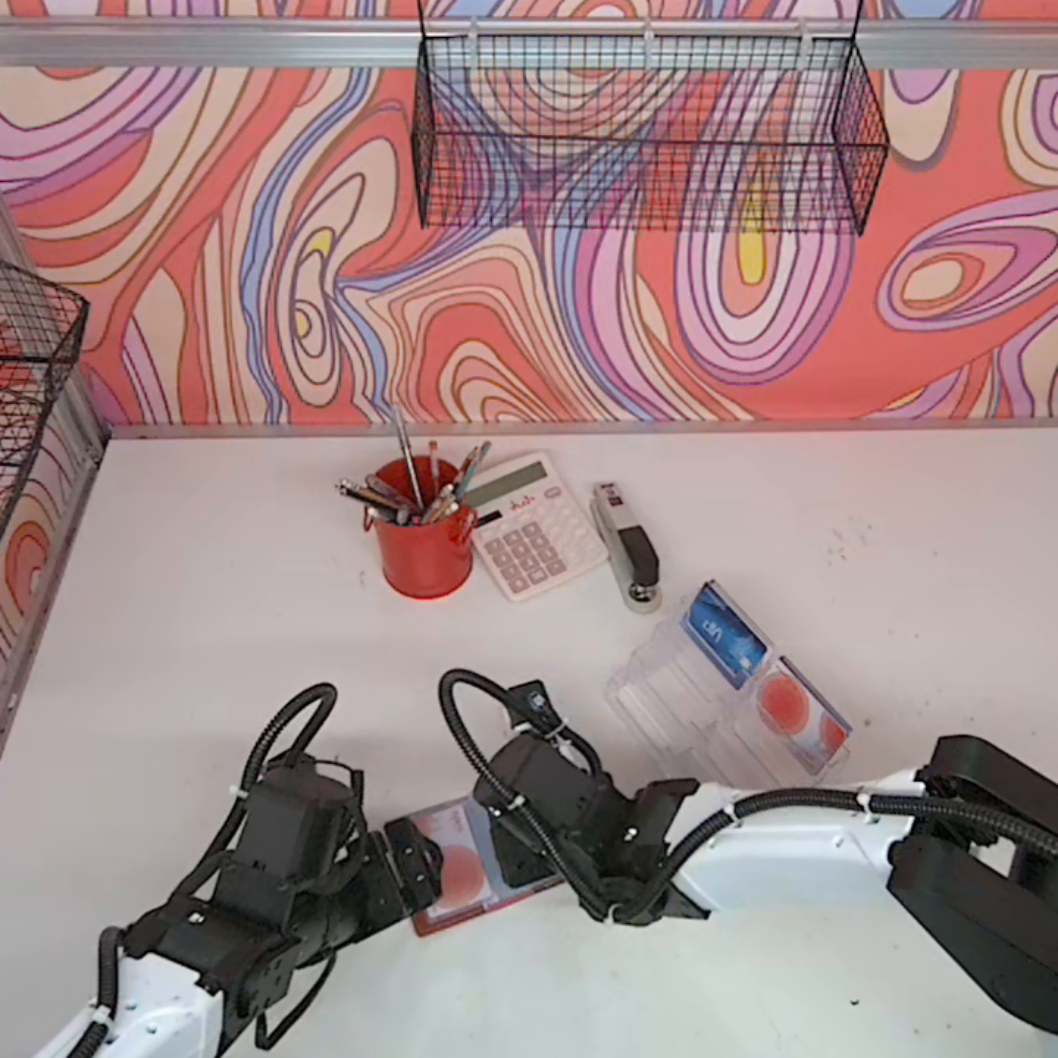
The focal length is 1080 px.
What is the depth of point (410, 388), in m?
1.244
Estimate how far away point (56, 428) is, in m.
1.218
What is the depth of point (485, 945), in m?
0.868
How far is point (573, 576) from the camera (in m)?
1.100
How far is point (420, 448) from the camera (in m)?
1.056
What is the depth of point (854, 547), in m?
1.136
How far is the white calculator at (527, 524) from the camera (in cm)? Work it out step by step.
Opposite edges: (494, 458), (560, 589)
Real span: about 16.0 cm
Span in pixels = sqrt((560 - 494)^2 + (589 - 458)^2) = 147 px
Distance from the camera = focal length * real span / span in pixels = 1080 * 16.0 / 147 = 117.6 cm
